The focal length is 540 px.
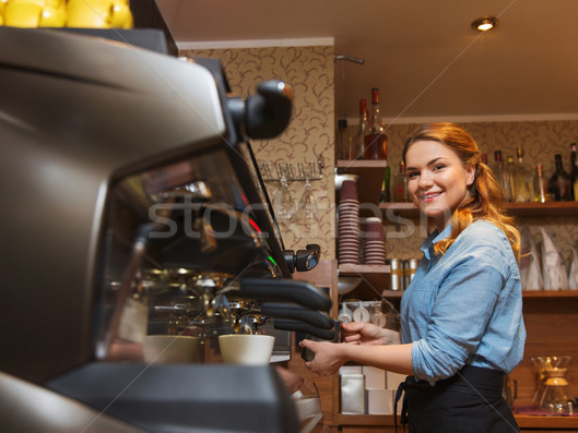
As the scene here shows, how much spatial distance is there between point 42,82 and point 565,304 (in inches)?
127

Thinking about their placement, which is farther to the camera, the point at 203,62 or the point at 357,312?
the point at 357,312

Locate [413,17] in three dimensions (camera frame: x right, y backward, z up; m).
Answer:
(0.54, -2.35, 0.87)

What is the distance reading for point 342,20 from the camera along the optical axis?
7.83 ft

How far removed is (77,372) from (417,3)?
7.26ft

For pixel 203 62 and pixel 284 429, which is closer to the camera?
pixel 284 429

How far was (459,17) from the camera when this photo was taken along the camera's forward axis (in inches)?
92.0

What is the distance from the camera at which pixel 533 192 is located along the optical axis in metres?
3.06

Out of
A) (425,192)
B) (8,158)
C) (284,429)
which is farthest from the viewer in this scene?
(425,192)

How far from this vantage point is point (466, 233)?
3.73 ft

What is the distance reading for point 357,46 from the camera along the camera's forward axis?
259 cm

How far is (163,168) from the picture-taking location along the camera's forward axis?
1.35ft

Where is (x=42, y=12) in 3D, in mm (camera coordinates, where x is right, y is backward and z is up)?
(-281, -622, 232)

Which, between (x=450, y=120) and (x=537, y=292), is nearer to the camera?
(x=537, y=292)

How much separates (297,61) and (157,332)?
2127mm

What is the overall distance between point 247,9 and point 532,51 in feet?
4.56

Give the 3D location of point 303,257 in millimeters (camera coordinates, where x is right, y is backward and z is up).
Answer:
(30, -1155, -88)

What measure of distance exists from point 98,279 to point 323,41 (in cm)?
231

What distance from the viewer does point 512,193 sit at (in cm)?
303

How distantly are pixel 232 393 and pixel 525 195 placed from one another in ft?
9.86

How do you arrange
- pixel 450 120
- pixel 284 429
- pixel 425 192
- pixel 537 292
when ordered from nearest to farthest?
1. pixel 284 429
2. pixel 425 192
3. pixel 537 292
4. pixel 450 120

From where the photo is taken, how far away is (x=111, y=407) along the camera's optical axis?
0.40 meters

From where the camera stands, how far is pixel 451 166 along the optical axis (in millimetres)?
1280
